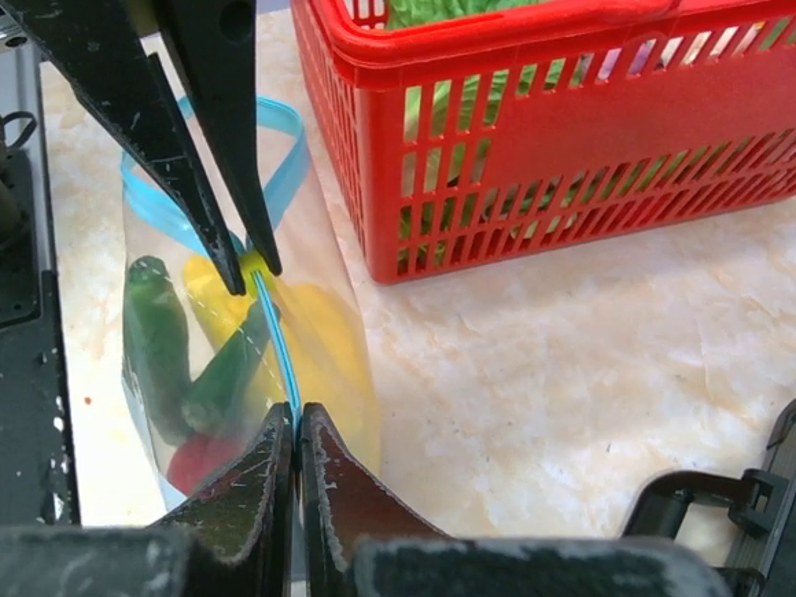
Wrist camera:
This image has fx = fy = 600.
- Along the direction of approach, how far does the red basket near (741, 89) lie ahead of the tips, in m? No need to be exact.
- 0.25 meters
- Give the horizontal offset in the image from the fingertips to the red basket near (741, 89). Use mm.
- right: 257 millimeters
